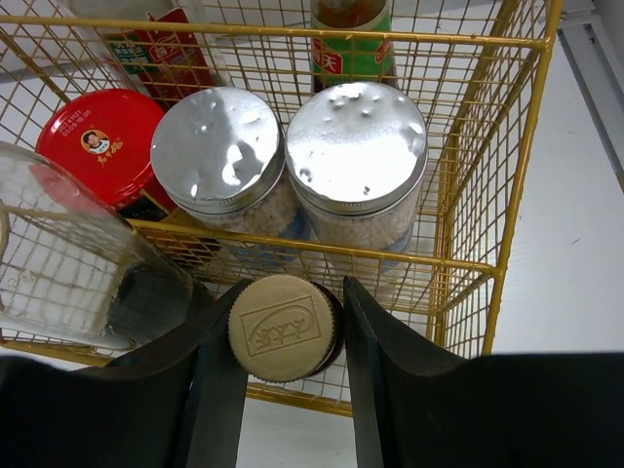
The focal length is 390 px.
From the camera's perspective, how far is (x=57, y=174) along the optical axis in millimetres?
122

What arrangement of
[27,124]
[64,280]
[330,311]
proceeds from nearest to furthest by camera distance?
1. [330,311]
2. [64,280]
3. [27,124]

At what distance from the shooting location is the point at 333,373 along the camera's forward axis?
0.984ft

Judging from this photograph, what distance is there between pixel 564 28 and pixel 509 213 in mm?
385

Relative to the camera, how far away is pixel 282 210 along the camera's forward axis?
17.8cm

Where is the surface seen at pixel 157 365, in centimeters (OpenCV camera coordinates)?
(-2.9, 2.4, 7.0)

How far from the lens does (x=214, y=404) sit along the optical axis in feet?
0.277

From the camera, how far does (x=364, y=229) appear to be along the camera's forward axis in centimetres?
16.3

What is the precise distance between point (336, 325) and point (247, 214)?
0.070 m

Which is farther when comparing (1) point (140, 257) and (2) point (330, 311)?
(1) point (140, 257)

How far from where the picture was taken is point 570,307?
0.983 ft

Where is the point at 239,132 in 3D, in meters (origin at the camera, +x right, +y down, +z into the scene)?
(-0.031, -0.043, 0.159)

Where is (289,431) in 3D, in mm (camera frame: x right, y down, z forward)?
(-19, 148, 291)

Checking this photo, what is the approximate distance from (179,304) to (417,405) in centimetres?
18.9

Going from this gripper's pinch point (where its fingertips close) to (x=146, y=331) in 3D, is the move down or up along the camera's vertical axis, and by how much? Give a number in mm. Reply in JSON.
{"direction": "down", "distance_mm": 28}

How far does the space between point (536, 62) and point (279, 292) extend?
5.31 inches

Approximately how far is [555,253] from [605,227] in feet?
0.165

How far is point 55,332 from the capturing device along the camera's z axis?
5.36 inches

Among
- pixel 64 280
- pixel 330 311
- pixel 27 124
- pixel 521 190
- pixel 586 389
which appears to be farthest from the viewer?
pixel 27 124

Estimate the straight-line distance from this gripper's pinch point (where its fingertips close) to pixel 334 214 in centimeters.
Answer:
3.1

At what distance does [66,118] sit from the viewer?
0.184m

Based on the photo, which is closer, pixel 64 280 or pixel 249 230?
pixel 64 280

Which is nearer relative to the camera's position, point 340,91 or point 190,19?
point 340,91

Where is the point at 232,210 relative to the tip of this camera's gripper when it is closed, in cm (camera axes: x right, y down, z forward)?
(-2.8, -3.0, 0.8)

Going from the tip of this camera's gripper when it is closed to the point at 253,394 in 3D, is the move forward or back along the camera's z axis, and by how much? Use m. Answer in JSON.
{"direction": "forward", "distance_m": 0.041}

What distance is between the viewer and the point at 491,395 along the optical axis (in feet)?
0.103
